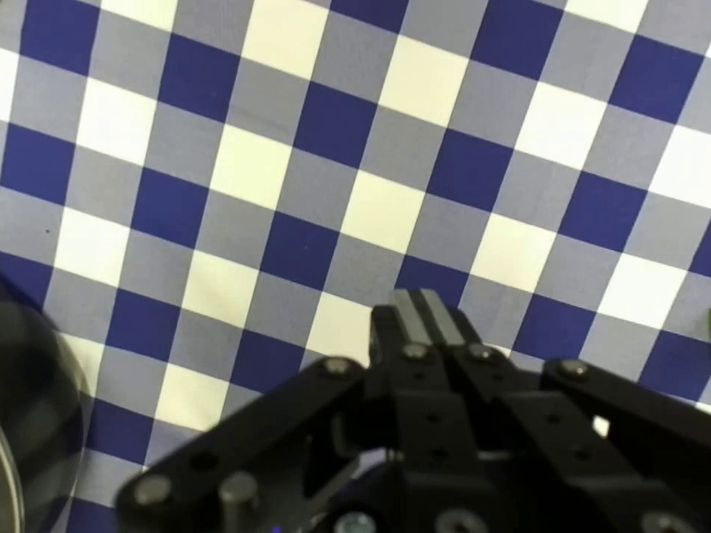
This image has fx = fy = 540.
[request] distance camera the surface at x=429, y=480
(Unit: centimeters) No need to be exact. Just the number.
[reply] 8
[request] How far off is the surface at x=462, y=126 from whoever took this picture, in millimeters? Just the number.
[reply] 338
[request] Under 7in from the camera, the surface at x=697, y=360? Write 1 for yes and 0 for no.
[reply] 0
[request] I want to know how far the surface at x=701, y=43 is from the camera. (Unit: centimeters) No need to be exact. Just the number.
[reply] 33
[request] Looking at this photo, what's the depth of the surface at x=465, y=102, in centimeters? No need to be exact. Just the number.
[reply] 33
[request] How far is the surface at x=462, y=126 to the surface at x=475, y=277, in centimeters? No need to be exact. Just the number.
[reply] 10
